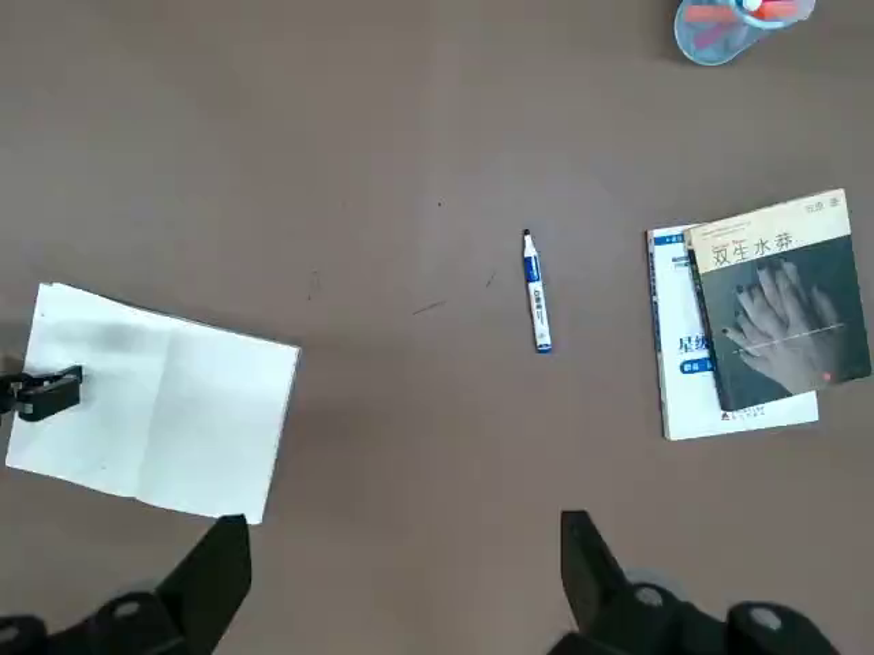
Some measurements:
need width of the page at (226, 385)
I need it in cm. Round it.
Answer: Around 14 cm.
